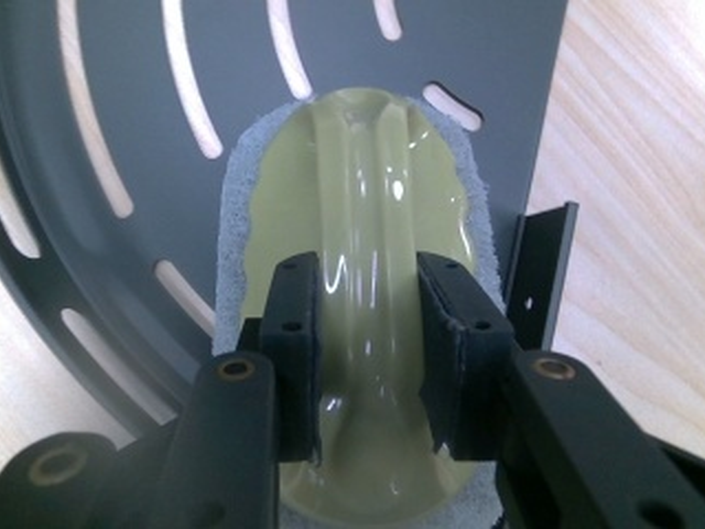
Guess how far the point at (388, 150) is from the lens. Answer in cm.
9.3 cm
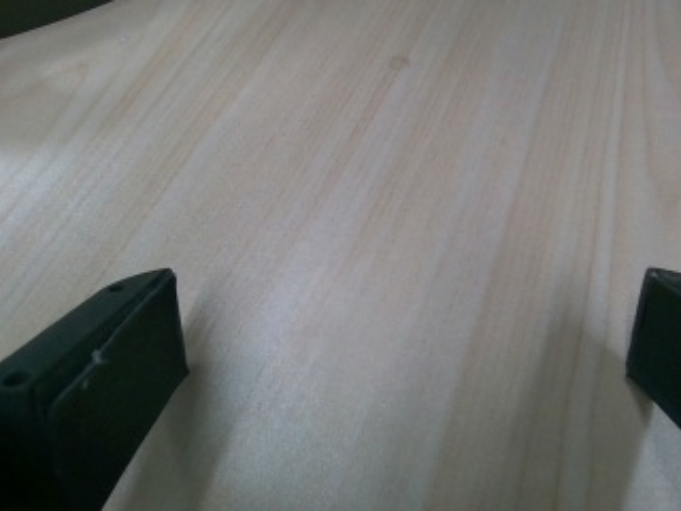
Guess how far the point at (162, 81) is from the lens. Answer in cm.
13.8 cm
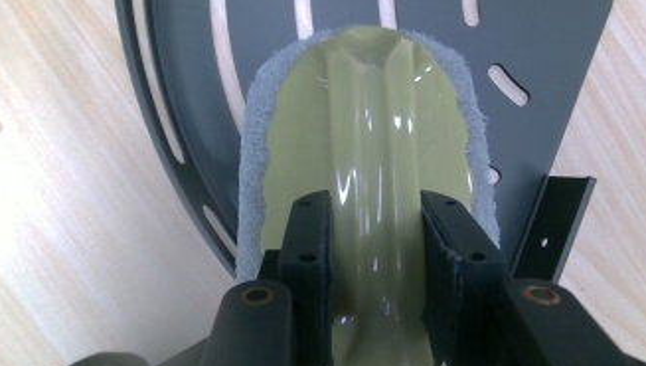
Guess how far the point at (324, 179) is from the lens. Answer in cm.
10.3 cm
